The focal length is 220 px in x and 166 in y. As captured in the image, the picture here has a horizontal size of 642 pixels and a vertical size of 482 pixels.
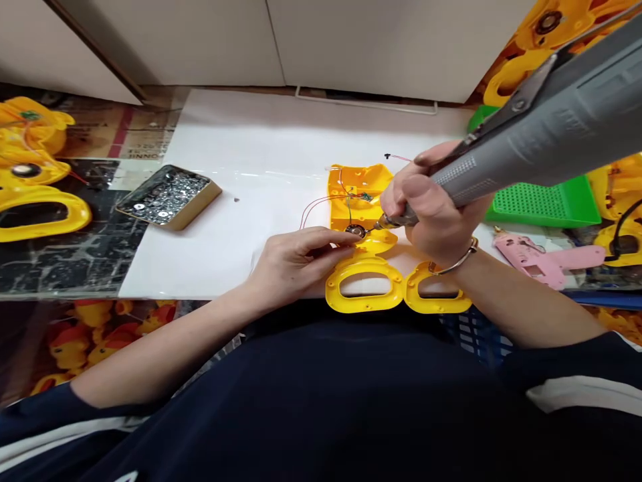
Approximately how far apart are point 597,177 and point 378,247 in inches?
12.58

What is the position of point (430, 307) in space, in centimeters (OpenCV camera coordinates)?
(12.1, 9.7, 22.2)

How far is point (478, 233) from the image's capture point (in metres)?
0.27

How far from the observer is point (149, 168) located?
31.5cm

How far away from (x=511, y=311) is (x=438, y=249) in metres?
0.11

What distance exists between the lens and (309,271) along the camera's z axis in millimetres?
199

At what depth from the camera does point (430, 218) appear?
12.0 centimetres

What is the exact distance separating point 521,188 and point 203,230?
0.44 metres

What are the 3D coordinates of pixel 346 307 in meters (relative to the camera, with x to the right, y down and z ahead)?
(0.028, 0.093, 0.228)

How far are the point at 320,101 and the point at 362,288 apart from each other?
0.39 meters

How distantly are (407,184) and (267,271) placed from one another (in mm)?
144

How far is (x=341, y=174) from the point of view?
244 mm

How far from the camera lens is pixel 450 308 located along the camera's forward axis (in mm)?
225

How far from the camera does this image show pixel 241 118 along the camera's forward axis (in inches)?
13.41

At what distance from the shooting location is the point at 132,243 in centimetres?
28.2

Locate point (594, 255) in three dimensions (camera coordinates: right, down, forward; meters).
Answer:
(0.339, 0.023, 0.223)

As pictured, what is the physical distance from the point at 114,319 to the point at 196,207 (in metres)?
0.92

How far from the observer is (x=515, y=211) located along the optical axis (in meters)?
0.26
